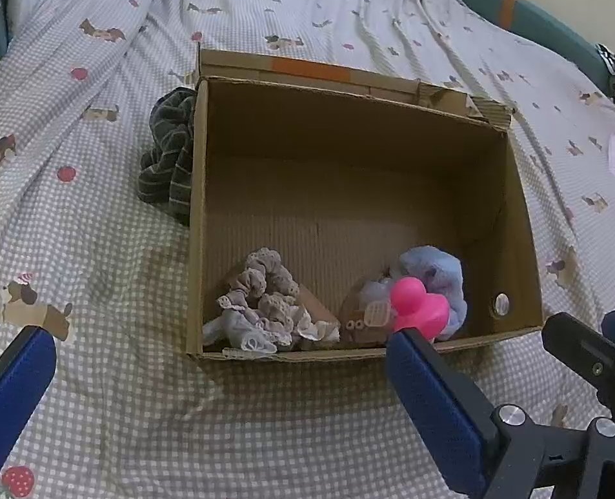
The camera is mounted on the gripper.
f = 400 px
(1) Is the spot at 79,351 located more distant from the camera compared to the dark striped cloth? Answer yes or no.
Solution: no
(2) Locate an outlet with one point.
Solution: not in frame
(3) Give the pixel coordinates of the pink rubber duck.
Solution: 416,303
(4) Give the pixel coordinates of a beige lacy cloth.
Solution: 268,303
